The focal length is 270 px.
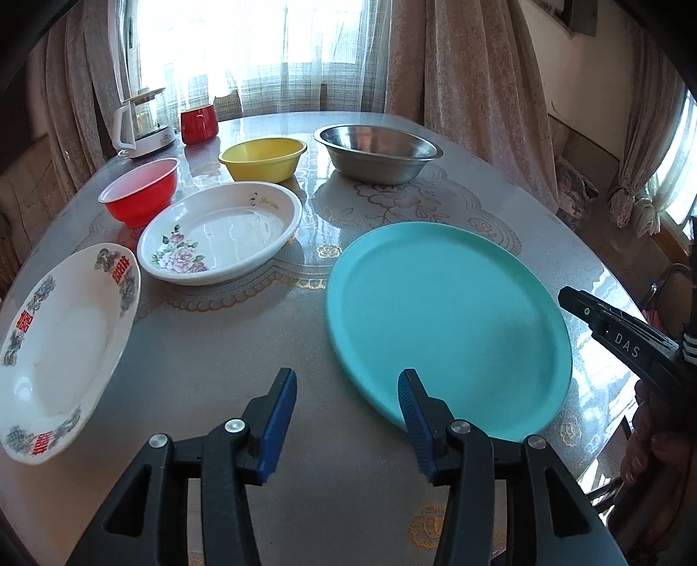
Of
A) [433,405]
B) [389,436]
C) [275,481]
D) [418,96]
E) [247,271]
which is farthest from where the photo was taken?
[418,96]

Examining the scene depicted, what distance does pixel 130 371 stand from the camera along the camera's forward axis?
133 mm

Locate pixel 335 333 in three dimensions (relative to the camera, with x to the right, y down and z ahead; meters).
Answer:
(-0.006, 0.018, 0.156)

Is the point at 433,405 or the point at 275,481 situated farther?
the point at 275,481

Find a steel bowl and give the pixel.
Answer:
[377, 153]

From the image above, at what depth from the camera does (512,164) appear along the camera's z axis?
3.016 feet

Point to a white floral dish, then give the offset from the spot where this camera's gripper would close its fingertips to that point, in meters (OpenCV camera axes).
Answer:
(222, 237), offset (-0.113, -0.096, 0.091)

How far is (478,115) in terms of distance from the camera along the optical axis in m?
0.71

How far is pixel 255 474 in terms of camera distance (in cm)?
6.1

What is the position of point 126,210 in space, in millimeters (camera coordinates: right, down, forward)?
(-238, -102, 204)

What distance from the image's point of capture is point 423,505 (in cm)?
10.5

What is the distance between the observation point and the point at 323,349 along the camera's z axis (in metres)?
0.16

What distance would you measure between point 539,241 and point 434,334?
0.815 feet

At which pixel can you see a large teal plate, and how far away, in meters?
(444,317), 0.182 meters

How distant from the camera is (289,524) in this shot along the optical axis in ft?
0.31

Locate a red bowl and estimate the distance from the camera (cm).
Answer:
(142, 196), 20.3 cm

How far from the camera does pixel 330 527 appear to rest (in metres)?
0.10

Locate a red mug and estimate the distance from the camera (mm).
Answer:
[199,123], 408 mm

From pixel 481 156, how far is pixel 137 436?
1.17 m

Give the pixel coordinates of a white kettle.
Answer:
[142,123]

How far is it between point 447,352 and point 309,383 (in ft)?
0.29

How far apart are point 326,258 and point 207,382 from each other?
0.13 m
